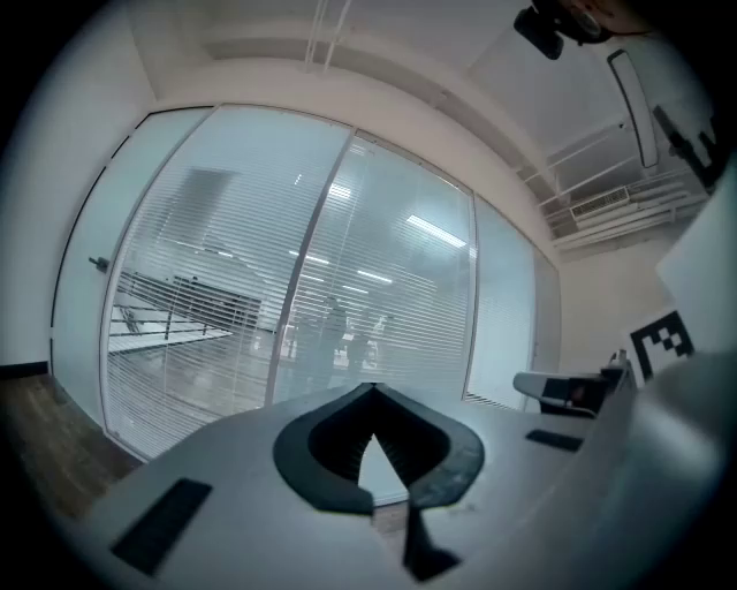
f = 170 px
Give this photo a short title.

Fisheye View of a Glass-Walled Room

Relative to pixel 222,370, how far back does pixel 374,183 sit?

approx. 375 mm

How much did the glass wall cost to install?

I can't tell what the glass wall cost from a photo.

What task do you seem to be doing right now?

I can't tell what the task is, as my gripper doesn't appear to be handling any clear object.

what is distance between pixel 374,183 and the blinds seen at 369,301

approx. 711 mm

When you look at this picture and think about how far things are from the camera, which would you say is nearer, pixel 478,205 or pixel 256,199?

pixel 256,199

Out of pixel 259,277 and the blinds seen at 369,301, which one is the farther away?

the blinds seen at 369,301

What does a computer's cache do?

It keeps frequently used data close at hand so the computer can get to it faster.

